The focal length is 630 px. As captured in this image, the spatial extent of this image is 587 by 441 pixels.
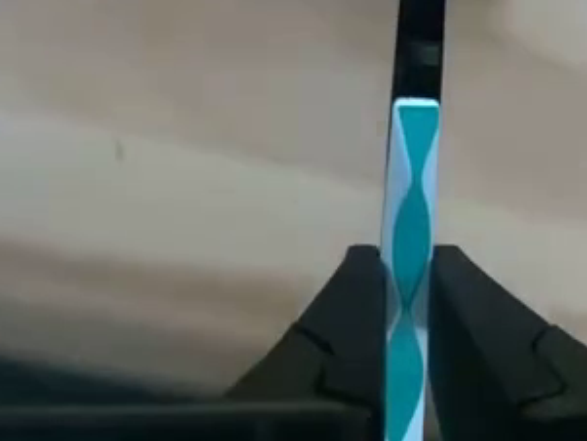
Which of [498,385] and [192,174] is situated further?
[192,174]

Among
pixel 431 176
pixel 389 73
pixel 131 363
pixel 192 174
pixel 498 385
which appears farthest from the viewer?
pixel 131 363

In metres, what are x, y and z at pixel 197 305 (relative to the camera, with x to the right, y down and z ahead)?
(-0.029, 0.026, 0.204)

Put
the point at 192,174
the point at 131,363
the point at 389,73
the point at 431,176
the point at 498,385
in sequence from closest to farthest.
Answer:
1. the point at 498,385
2. the point at 431,176
3. the point at 389,73
4. the point at 192,174
5. the point at 131,363

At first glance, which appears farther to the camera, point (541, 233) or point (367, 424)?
point (541, 233)

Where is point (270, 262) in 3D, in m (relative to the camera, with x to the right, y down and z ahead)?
(-0.006, 0.012, 0.190)

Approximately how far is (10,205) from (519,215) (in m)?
0.15

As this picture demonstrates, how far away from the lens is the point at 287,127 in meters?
0.17

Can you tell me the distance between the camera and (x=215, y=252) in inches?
7.55

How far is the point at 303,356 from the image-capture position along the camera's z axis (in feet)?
0.23

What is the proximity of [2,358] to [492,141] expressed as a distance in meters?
0.18

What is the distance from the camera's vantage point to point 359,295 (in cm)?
8.6

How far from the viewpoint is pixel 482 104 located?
153 millimetres

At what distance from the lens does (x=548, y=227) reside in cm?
16.8

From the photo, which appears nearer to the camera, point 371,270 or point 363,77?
point 371,270

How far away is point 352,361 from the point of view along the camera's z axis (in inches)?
2.68

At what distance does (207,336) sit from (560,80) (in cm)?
13.2

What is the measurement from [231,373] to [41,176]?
0.282 feet

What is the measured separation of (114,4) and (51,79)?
2.9 centimetres

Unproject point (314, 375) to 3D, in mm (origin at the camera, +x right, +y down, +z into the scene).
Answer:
(2, 15, 65)

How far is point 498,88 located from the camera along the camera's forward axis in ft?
0.49

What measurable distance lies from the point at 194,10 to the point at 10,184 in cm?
7.9

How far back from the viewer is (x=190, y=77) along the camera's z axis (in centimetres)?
16.4
